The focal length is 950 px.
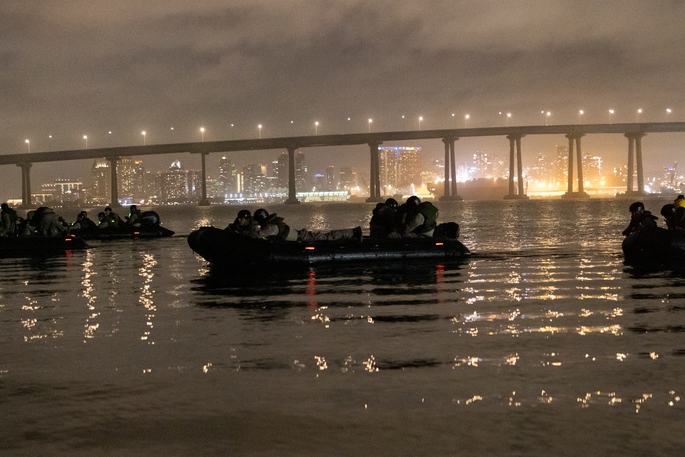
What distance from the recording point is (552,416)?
6665 mm

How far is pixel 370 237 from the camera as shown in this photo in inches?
911

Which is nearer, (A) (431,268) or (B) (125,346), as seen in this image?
(B) (125,346)

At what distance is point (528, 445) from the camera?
5.93 m

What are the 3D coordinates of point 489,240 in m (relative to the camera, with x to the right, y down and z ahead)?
(5.70, 0.47, 36.75)

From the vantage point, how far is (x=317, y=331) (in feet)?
37.3

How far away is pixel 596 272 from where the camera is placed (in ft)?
65.3

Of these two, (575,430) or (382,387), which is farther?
(382,387)

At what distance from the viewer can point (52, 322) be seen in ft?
42.1

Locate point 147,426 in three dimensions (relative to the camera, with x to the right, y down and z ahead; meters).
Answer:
(-1.37, 1.40, 6.69)

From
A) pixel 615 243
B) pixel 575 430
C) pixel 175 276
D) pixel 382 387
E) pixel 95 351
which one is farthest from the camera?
pixel 615 243

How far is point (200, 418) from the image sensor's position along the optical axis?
6883 millimetres

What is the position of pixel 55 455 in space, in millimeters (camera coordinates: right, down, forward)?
(-1803, 1427, 5973)

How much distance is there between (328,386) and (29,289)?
11.8 meters

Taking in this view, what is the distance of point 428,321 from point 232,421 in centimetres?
574

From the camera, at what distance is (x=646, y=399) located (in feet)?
23.3

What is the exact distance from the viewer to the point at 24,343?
35.7 ft

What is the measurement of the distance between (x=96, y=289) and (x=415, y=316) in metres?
7.59

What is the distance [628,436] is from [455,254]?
17915mm

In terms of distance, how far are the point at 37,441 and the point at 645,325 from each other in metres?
7.52

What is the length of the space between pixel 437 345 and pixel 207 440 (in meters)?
4.23

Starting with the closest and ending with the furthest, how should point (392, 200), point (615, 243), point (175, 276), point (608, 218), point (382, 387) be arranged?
point (382, 387) < point (175, 276) < point (392, 200) < point (615, 243) < point (608, 218)

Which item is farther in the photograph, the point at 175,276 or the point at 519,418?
the point at 175,276
